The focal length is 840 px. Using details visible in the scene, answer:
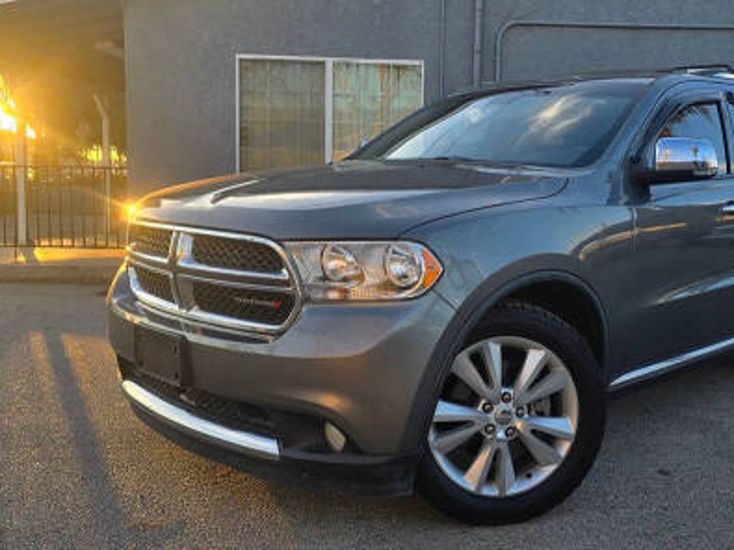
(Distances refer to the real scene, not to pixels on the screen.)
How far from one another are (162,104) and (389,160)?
564 cm

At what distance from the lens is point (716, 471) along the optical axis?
11.4ft

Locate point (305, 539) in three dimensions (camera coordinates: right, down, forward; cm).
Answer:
(-21, 91, 293)

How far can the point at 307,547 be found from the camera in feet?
9.42

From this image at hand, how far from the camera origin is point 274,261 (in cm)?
275

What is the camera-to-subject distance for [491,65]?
8.77 meters

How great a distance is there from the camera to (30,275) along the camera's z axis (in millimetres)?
9298

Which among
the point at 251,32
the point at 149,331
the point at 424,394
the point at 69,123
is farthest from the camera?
the point at 69,123

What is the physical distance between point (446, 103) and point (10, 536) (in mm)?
2936

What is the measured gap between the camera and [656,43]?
852 centimetres

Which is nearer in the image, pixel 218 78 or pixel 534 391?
pixel 534 391

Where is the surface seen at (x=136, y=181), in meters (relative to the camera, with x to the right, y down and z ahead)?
(-2.41, -0.99, 9.15)

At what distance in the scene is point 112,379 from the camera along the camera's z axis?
5.14 m

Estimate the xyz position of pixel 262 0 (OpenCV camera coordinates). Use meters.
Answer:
(-1.07, -2.84, 8.87)

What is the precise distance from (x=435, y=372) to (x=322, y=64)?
6.81m

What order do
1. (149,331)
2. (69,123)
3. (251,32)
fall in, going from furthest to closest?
1. (69,123)
2. (251,32)
3. (149,331)

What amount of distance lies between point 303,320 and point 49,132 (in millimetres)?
30122

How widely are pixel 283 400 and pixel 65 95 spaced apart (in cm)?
2243

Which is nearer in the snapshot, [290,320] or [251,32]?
[290,320]

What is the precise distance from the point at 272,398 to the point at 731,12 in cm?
766

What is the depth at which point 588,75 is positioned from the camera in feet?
14.0

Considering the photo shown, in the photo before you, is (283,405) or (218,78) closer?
(283,405)

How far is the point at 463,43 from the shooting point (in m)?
8.73
